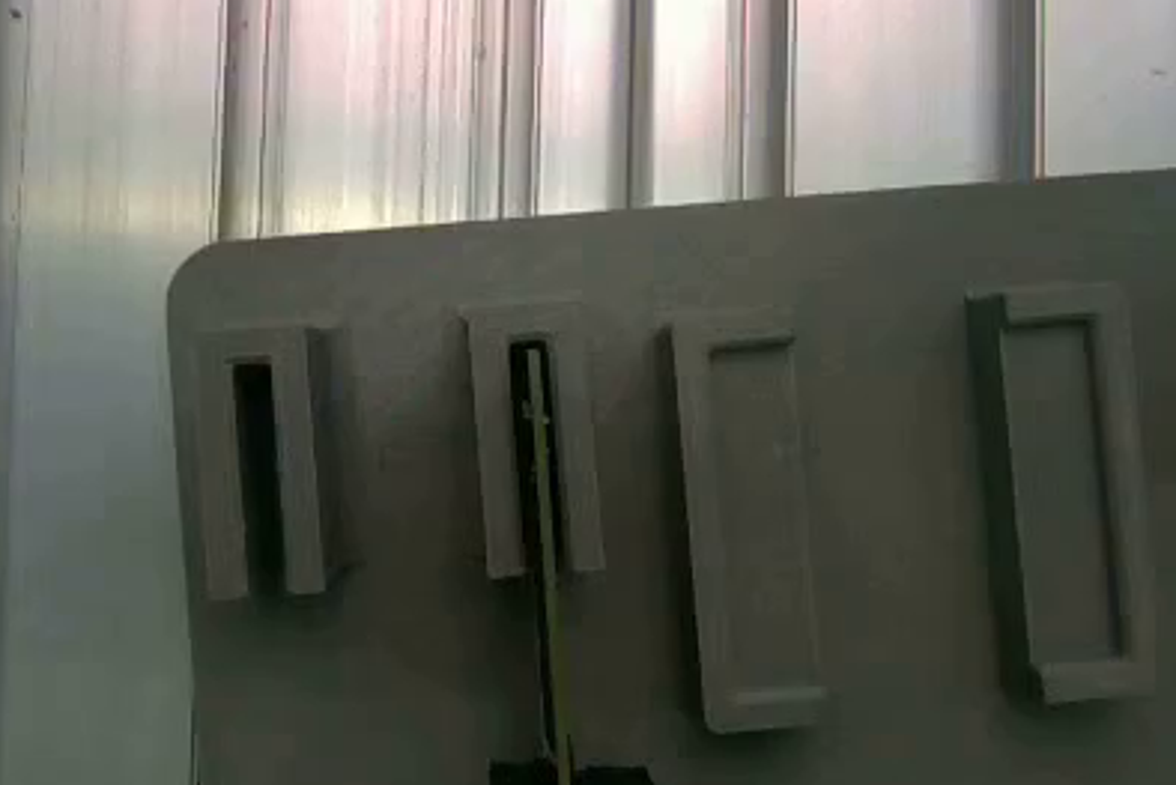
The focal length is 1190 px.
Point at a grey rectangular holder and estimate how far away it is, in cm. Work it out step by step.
Location: (1055, 371)
Edge pixels: (1046, 288), (1083, 698)
Span in the image = sqrt((1083 - 1046)^2 + (698 - 288)^2) = 412 px
Actual span ≈ 5.8 cm
Depth = focal length * actual span / span in the image = 1190 * 5.8 / 412 = 16.8 cm
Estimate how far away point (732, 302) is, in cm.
17.5
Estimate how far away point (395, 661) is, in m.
0.174
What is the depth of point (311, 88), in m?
0.185
